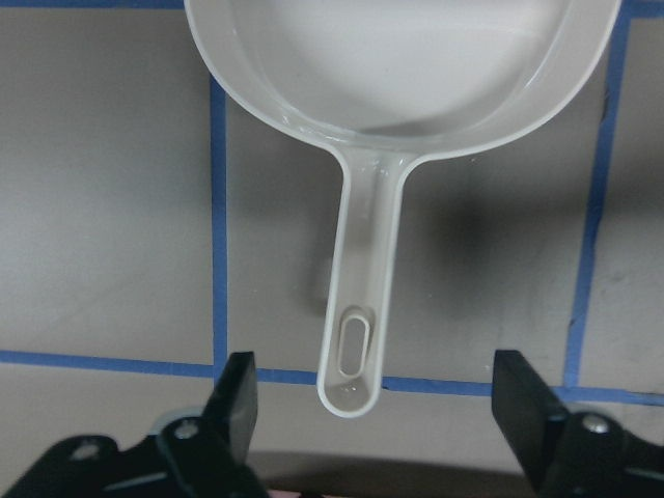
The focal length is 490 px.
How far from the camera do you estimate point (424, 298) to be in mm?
317

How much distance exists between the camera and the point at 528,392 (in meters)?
0.123

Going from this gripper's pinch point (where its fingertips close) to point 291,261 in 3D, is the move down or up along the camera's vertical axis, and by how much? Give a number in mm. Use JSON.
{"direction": "up", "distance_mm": 29}

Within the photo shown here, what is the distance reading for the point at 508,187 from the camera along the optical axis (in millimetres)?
302

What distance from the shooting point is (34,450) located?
1.163 feet

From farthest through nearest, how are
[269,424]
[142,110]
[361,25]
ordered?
1. [269,424]
2. [142,110]
3. [361,25]

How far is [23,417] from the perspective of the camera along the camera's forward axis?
0.350 m

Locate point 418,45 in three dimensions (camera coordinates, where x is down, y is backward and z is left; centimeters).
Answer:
(-11.9, -28.5, -4.6)

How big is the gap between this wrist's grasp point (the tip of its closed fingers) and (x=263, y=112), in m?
0.152

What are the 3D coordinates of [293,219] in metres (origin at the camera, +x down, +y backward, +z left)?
(-0.018, -0.312, 0.030)

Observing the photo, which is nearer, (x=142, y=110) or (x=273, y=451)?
(x=142, y=110)

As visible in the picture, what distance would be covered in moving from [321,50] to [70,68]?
0.159 m

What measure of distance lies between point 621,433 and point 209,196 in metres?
0.266

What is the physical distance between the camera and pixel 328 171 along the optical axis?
0.306 meters

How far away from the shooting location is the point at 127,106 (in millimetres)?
305

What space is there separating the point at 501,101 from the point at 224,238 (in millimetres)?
192

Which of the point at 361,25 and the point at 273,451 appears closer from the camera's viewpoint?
the point at 361,25

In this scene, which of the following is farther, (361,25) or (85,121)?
(85,121)

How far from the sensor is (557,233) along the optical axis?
305 mm

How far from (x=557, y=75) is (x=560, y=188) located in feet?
0.221

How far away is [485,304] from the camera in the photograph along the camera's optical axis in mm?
316

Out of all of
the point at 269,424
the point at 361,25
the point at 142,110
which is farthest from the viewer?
the point at 269,424

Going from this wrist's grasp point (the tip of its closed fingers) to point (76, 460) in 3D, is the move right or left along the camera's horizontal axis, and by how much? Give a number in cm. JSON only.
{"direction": "left", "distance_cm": 6.1}

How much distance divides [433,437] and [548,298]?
0.123 m

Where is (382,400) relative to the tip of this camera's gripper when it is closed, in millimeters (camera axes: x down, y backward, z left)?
(66, -173, -17)

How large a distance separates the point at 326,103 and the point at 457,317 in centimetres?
16.0

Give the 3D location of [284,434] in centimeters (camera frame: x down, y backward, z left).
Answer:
(13.1, -34.1, 3.9)
